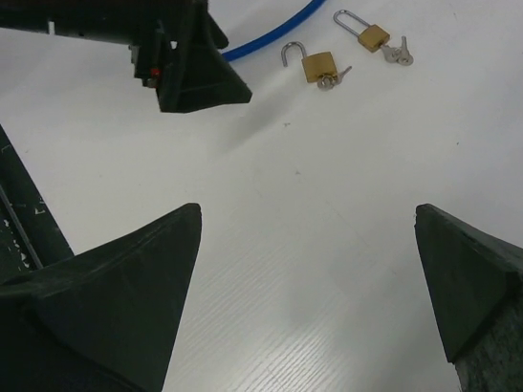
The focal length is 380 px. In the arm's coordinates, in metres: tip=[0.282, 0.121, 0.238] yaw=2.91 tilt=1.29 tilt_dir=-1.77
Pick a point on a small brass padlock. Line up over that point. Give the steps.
Small brass padlock: at (319, 66)
Spot straight below the gripper: (334, 283)
Gap right in the image ≈ -0.011 m
Gap up in the image ≈ 0.244 m
Image right, in the arm's axes = (cos(yaw), sin(yaw)) = (cos(2.91), sin(2.91)) = (-0.973, 0.230)
Image up, in the arm's axes = (-sin(yaw), cos(yaw)) = (-0.230, -0.973)
Move = gap right × image right + gap up × image up = -0.011 × (-0.973, 0.230) + 0.244 × (-0.230, -0.973) = (-0.045, -0.240) m
New position = tip + move = (0.282, 0.121) + (-0.045, -0.240) = (0.237, -0.119) m
Length of the move = √((-0.045)² + (-0.240)²) = 0.244 m
Already lined up (within 0.02 m)? 0.244 ≥ 0.02, so no
